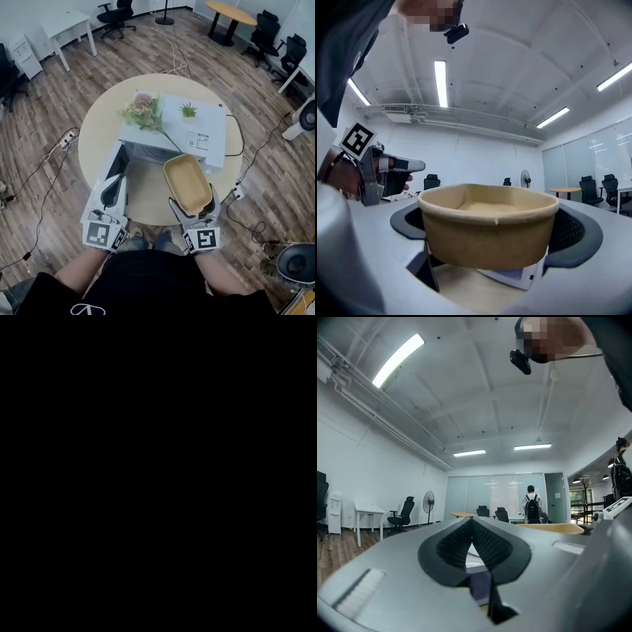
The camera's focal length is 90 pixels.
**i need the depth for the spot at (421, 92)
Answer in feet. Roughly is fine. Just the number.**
9

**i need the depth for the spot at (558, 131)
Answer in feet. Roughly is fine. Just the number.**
10

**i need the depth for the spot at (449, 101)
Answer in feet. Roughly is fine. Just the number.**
11

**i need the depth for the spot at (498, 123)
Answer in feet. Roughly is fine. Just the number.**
13

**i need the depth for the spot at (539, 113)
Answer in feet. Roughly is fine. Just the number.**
10

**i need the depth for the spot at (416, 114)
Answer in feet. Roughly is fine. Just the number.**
10

